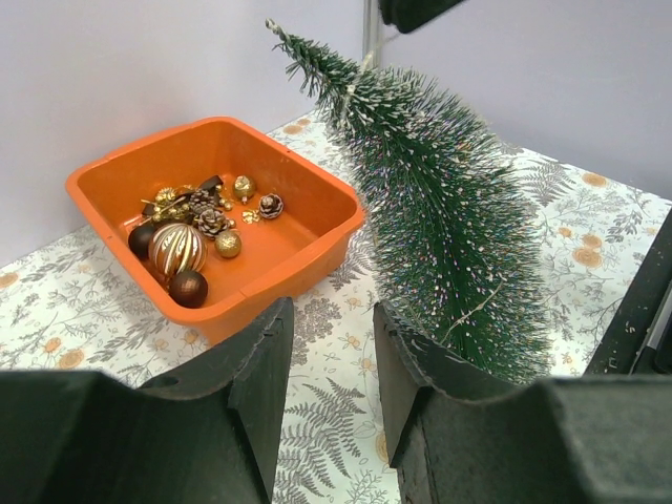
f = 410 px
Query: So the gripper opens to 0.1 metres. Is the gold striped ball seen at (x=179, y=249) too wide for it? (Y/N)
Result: N
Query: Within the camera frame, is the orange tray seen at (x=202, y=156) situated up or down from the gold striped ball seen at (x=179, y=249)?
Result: up
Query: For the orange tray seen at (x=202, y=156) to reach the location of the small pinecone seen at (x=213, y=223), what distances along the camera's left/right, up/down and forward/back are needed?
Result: right 0.050 metres, down 0.122 metres, back 0.097 metres
